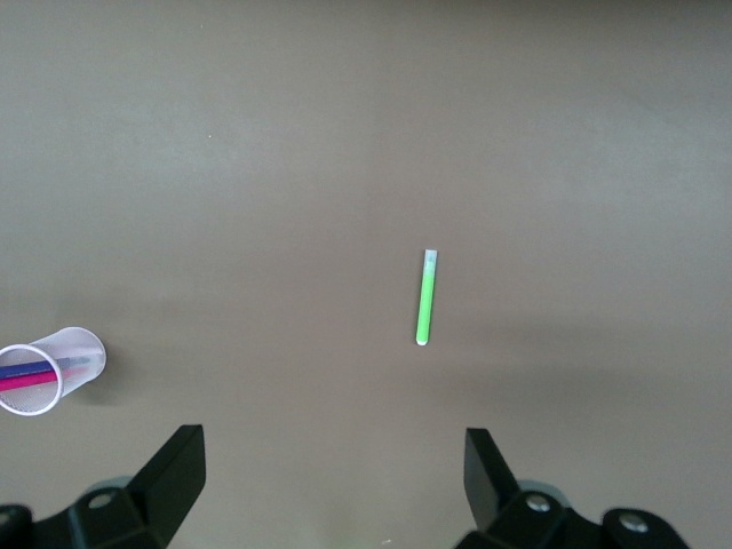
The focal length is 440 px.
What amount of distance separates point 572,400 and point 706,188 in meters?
0.335

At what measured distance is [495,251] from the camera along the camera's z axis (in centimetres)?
59.3

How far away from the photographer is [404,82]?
1.841 feet

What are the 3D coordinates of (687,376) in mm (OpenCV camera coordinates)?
(449, 142, 617)

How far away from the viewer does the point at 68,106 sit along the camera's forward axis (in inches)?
22.46

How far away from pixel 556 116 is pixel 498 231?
164 millimetres

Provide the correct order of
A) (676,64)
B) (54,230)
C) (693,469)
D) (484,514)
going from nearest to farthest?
(484,514)
(676,64)
(54,230)
(693,469)

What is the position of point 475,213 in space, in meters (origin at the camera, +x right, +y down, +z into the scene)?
(0.141, -0.083, 0.586)

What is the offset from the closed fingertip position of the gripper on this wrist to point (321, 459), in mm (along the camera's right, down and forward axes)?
(-58, 207, 479)

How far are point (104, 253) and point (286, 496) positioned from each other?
435mm

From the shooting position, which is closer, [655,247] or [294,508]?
[655,247]

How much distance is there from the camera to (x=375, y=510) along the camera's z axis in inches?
25.79

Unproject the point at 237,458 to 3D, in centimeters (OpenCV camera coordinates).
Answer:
(-19.3, 26.6, 64.5)

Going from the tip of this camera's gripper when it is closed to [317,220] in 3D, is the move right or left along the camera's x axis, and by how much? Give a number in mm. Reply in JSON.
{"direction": "left", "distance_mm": 58}

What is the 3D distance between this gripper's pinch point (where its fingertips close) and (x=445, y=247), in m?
0.454

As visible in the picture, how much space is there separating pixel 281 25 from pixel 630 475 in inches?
30.93

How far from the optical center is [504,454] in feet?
2.092

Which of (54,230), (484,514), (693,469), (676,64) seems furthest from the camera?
(693,469)

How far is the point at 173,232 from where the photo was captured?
59.4 centimetres

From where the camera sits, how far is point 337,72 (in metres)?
0.560

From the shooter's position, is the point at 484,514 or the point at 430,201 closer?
the point at 484,514

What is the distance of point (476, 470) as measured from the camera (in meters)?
0.131

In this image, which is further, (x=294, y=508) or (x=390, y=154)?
(x=294, y=508)

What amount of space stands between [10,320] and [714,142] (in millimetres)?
981

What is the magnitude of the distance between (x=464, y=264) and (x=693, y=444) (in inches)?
16.83

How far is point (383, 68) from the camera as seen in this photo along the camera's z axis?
0.559 metres

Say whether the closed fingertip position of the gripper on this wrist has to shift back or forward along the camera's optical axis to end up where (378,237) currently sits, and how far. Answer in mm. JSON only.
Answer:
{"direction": "forward", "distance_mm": 428}
